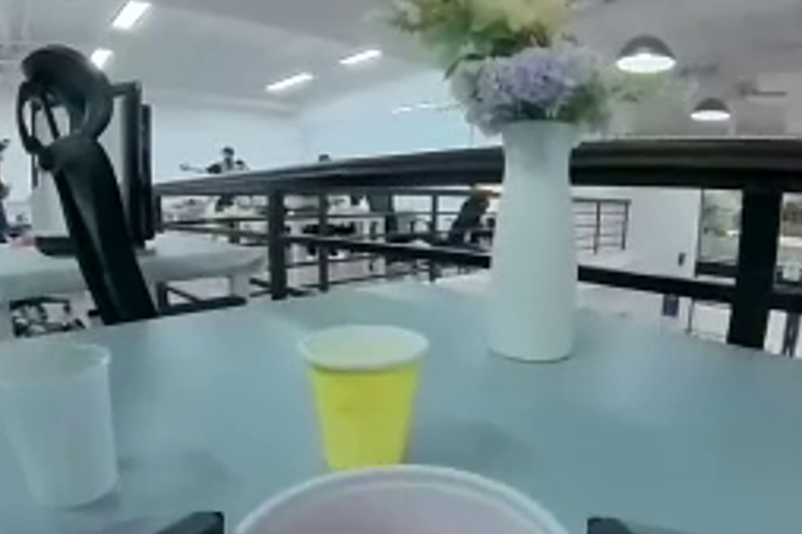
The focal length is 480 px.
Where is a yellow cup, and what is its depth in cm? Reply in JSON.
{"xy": [364, 396], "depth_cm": 25.8}
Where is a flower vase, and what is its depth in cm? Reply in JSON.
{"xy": [532, 257], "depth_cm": 47.3}
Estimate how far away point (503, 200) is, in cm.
49.4
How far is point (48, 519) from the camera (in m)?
0.217
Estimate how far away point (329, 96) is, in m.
5.186
